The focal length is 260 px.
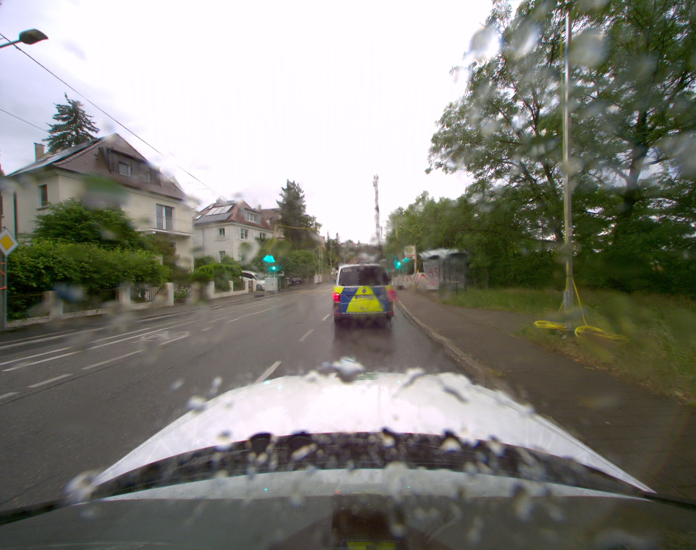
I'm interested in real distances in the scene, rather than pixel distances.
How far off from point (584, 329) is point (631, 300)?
8.02 m

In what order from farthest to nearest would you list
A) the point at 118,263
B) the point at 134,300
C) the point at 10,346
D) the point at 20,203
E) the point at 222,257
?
the point at 222,257 → the point at 20,203 → the point at 134,300 → the point at 118,263 → the point at 10,346

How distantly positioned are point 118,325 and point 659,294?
59.5 feet

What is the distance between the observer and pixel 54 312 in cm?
867

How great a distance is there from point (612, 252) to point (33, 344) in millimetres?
17754

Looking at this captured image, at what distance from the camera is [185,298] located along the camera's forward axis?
18.4 metres

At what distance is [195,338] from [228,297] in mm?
12775

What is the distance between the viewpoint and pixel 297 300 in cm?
1628

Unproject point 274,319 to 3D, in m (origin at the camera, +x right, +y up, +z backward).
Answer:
(-2.88, -1.65, -9.52)

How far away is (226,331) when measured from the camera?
717 cm

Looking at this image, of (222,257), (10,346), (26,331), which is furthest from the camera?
(222,257)

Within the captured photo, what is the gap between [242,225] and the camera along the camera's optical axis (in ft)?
116

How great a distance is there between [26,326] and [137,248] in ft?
25.6

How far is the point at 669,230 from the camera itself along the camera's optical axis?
27.7ft

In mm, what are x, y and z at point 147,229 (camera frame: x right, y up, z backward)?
(-15398, 3236, -19531)

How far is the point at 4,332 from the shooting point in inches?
272

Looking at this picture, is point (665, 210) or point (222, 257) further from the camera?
point (222, 257)

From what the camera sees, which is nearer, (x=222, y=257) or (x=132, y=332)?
(x=132, y=332)

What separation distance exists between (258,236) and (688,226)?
3922 cm

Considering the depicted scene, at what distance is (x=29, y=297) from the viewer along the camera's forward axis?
8192 mm

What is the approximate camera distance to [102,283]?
1047 centimetres

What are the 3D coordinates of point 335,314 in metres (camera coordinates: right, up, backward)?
(-0.50, -1.19, -7.62)
